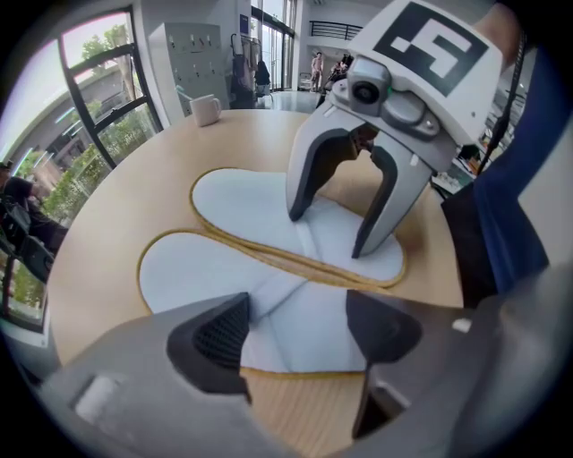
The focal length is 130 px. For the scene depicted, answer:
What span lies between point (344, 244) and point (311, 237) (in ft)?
0.115

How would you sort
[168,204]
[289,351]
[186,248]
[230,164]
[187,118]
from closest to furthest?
1. [289,351]
2. [186,248]
3. [168,204]
4. [230,164]
5. [187,118]

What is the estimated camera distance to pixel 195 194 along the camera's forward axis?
157mm

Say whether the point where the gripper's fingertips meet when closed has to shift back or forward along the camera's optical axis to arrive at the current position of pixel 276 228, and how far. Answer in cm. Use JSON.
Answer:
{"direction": "forward", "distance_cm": 2.7}

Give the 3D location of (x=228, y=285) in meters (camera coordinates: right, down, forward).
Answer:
(-0.051, 0.048, 0.101)

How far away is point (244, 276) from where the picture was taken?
0.104m

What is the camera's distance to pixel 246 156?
219 mm

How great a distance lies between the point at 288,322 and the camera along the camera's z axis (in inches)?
3.62

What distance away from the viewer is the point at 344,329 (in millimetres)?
89

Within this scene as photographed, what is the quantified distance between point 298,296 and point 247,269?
47mm

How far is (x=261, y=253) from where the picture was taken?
122 mm

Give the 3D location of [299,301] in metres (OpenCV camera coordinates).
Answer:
(0.007, 0.059, 0.099)

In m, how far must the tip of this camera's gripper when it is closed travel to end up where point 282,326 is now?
0.033

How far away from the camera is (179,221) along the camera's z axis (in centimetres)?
13.8

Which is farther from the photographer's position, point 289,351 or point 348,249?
point 348,249

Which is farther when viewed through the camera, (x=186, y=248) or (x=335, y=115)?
(x=186, y=248)

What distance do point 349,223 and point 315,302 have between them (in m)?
0.094

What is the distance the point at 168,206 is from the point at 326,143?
0.212m

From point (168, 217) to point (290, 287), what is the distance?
17.4 cm

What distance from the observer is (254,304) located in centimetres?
9.6

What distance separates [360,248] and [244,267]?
9.9 cm

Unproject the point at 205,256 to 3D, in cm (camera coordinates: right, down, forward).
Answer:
(-7.7, 2.6, 10.9)

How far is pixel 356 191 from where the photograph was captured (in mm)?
181

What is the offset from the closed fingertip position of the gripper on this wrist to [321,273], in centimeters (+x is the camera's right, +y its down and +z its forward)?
(2.0, -1.2, 0.5)

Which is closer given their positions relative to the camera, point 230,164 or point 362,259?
point 362,259

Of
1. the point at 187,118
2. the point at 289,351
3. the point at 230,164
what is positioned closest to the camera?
the point at 289,351

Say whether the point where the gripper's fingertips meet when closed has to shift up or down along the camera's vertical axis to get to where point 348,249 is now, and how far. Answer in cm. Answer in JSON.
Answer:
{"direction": "up", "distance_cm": 3.1}
